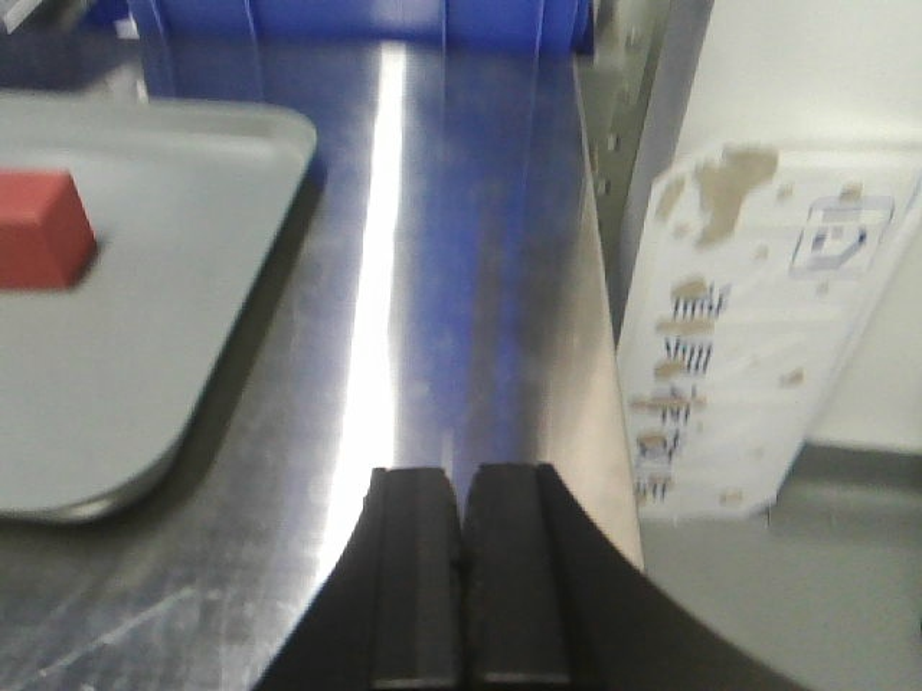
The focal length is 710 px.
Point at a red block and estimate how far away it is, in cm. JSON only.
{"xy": [46, 233], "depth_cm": 27.0}
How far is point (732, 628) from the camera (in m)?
1.056
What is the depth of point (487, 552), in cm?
9.1
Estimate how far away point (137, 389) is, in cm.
25.0
